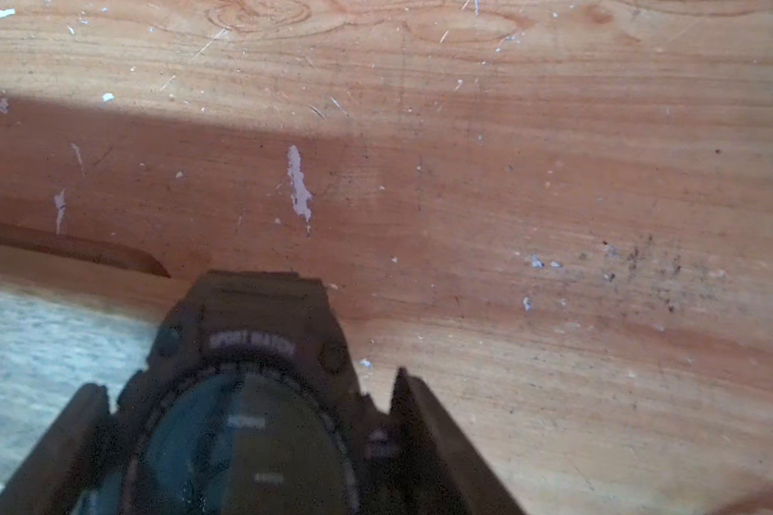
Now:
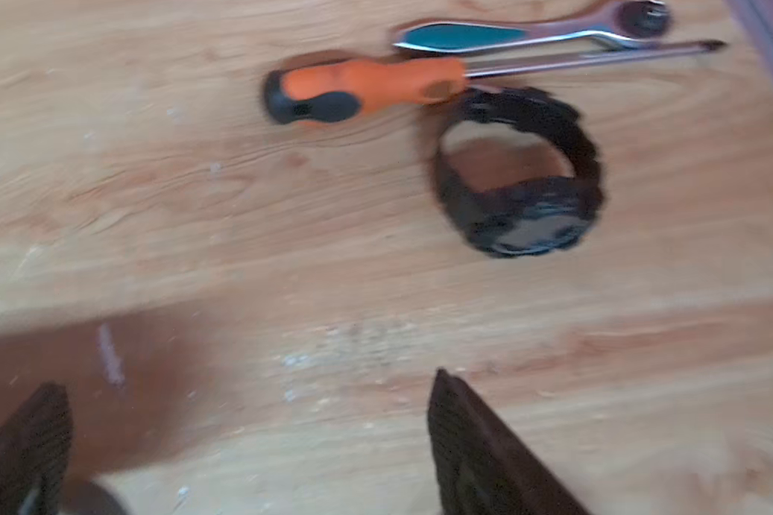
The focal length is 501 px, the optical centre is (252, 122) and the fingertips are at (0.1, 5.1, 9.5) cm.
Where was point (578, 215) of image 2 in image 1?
out of view
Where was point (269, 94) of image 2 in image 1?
out of view
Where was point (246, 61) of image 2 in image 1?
out of view
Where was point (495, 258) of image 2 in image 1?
out of view
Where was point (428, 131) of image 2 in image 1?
out of view
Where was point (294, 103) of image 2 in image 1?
out of view
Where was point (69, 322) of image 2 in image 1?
[254, 130]
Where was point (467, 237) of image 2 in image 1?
out of view
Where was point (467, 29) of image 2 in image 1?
out of view
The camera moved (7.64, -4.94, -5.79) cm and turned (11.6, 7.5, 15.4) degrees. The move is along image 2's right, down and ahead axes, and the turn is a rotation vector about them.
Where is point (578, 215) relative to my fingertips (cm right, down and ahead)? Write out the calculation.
Same point in image 1: out of view, so can't triangulate
Depth by eye ≈ 21.3 cm
Right of the camera ≈ 13.9 cm
Down from the camera ≈ 3.7 cm
Offset = (right, down, depth) − fingertips = (13.9, 3.7, 21.3) − (0.1, 5.1, 9.5) = (13.8, -1.4, 11.8) cm
Between the fingers? no
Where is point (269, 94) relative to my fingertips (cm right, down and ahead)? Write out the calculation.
Same point in image 1: out of view, so can't triangulate
Depth by eye ≈ 27.1 cm
Right of the camera = (x − centre x) × depth / focal length = (269 − 252) × 27.1 / 501 = 0.9 cm
Down from the camera = (y − centre y) × depth / focal length = (94 − 122) × 27.1 / 501 = -1.5 cm
Offset = (right, down, depth) − fingertips = (0.9, -1.5, 27.1) − (0.1, 5.1, 9.5) = (0.8, -6.6, 17.6) cm
Between the fingers? no
